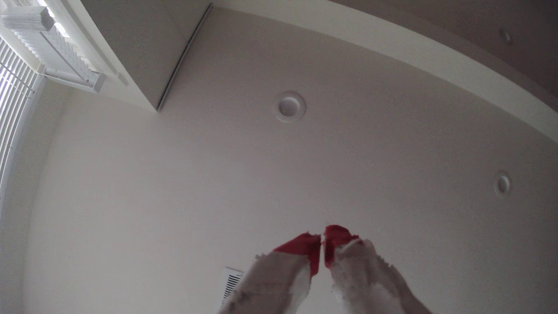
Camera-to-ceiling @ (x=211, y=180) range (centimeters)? 105.2 centimeters
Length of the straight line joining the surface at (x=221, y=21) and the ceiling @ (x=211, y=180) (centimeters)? 57.9 centimeters
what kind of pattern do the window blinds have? thin parallel slats
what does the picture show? a view looking up at a pale ceiling with round recessed lights, a vent and window blinds off to the side, with red-tipped gripper fingers at the bottom.
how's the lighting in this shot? it's fairly dim overall, with brighter daylight coming in at the left by the window blinds.
